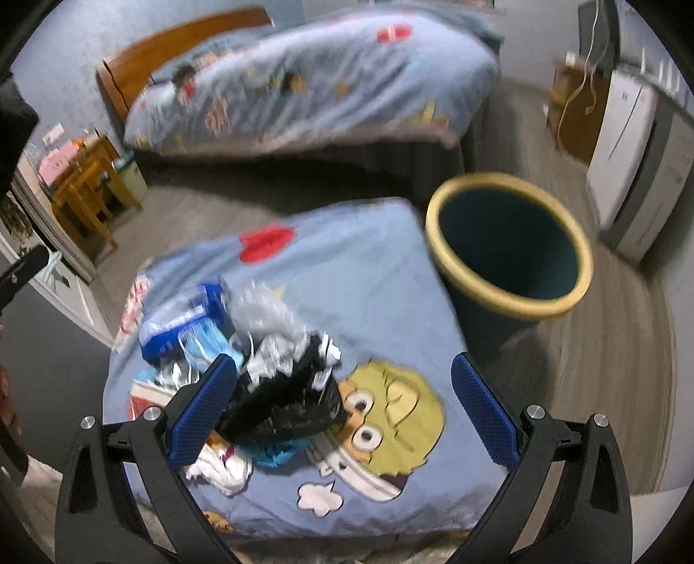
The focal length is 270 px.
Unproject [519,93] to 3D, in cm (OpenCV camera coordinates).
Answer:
(157.0, -169.5, 151.6)

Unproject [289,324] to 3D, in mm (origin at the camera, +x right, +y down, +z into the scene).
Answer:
(-59, 44, 283)

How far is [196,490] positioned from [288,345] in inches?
8.36

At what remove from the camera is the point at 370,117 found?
0.421 metres

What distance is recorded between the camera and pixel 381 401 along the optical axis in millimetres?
246

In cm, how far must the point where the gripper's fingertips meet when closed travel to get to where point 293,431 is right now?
11.2

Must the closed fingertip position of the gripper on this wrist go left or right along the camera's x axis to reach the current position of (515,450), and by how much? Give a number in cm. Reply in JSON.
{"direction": "right", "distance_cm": 5.0}

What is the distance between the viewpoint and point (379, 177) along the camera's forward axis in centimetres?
84.0

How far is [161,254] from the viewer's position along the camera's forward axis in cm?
82.7

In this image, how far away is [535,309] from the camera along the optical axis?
9.34 inches

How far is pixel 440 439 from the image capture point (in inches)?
8.32

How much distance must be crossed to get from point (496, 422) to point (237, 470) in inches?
9.99

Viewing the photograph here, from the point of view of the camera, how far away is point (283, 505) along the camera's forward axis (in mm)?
189

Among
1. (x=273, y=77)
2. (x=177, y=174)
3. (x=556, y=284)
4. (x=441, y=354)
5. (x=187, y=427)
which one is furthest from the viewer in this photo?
(x=177, y=174)

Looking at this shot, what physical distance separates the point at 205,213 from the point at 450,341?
0.974 meters

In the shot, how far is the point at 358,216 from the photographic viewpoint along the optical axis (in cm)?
39.5

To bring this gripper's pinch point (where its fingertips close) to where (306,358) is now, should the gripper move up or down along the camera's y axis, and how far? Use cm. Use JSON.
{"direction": "down", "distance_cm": 2.7}

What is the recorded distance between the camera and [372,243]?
14.12 inches

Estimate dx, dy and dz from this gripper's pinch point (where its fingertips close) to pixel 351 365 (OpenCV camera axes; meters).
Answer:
(0.008, 0.050, 0.144)

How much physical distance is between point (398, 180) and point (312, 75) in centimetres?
44.4

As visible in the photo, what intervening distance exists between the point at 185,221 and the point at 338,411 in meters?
1.004

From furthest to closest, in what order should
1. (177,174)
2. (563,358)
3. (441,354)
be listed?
(177,174) → (563,358) → (441,354)

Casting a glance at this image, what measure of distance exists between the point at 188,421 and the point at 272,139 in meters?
0.751

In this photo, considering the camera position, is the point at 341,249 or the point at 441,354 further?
the point at 341,249

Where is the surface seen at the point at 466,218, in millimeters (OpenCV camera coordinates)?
(212, -113, 416)

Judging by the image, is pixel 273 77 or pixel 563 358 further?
pixel 273 77
